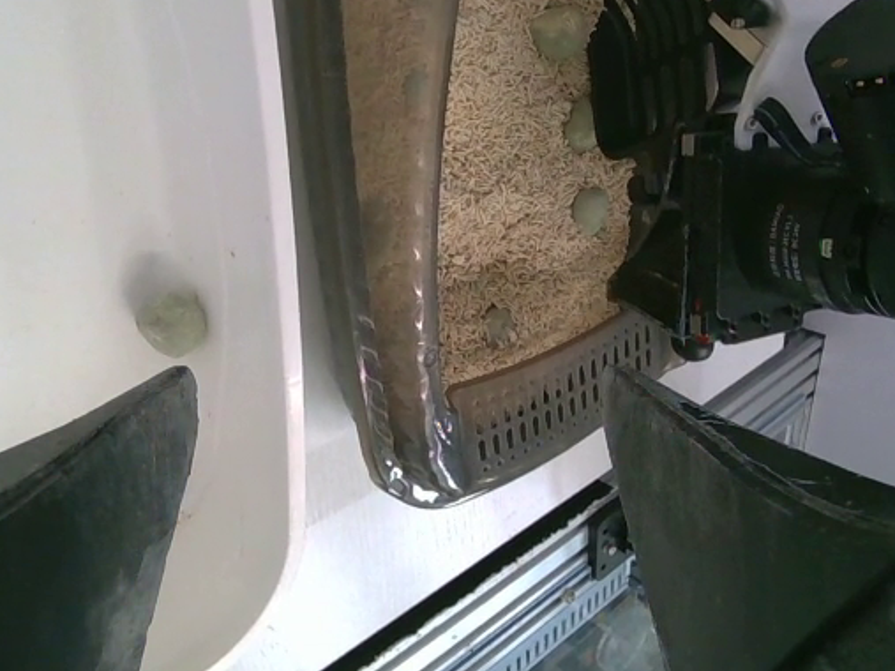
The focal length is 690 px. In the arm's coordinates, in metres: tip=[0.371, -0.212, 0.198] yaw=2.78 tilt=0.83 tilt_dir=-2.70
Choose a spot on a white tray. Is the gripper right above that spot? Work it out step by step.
White tray: at (62, 113)
Going straight down, the gripper lands at: (140, 235)
Gap right in the image ≈ -0.024 m
Gap up in the image ≈ 0.051 m
Image right, in the arm's axes = (cos(yaw), sin(yaw)) = (cos(2.78), sin(2.78)) = (-0.935, 0.354)
Image up, in the arm's axes = (-sin(yaw), cos(yaw)) = (-0.354, -0.935)
Move = gap right * image right + gap up * image up = -0.024 * (-0.935, 0.354) + 0.051 * (-0.354, -0.935) = (0.004, -0.056) m
New position = tip + move = (0.371, -0.212) + (0.004, -0.056) = (0.375, -0.268) m
Length of the move = sqrt(0.004^2 + (-0.056)^2) = 0.056 m
Lined up (within 0.02 m)? 0.056 >= 0.02, so no
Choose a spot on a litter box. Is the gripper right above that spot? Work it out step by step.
Litter box: at (440, 444)
Going straight down, the gripper lands at: (140, 235)
Gap right in the image ≈ 0.098 m
Gap up in the image ≈ -0.098 m
Image right, in the arm's axes = (cos(yaw), sin(yaw)) = (cos(2.78), sin(2.78)) = (-0.935, 0.354)
Image up, in the arm's axes = (-sin(yaw), cos(yaw)) = (-0.354, -0.935)
Move = gap right * image right + gap up * image up = 0.098 * (-0.935, 0.354) + (-0.098) * (-0.354, -0.935) = (-0.057, 0.126) m
New position = tip + move = (0.371, -0.212) + (-0.057, 0.126) = (0.314, -0.086) m
Length of the move = sqrt((-0.057)^2 + 0.126^2) = 0.138 m
Lined up (within 0.02 m)? 0.138 >= 0.02, so no
